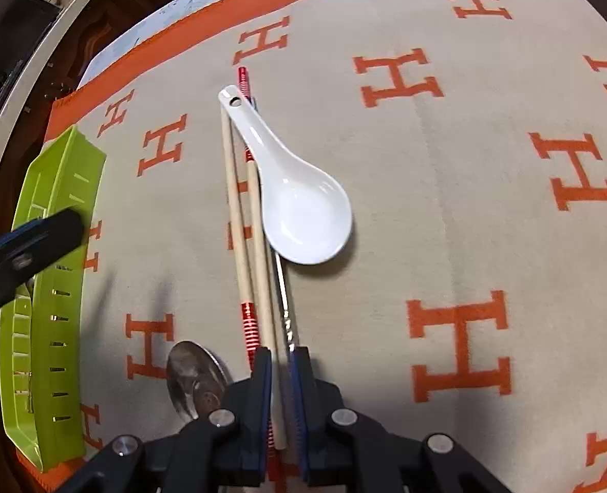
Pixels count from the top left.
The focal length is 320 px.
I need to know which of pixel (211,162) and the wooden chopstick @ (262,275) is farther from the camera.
pixel (211,162)
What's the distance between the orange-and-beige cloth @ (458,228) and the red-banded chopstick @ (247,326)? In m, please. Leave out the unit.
0.109
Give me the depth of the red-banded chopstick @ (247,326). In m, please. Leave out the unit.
0.146
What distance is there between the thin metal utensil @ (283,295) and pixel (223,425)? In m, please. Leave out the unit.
0.078
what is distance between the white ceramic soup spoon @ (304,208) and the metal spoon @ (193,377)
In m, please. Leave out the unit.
0.102
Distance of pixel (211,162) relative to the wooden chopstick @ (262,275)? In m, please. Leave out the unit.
0.088
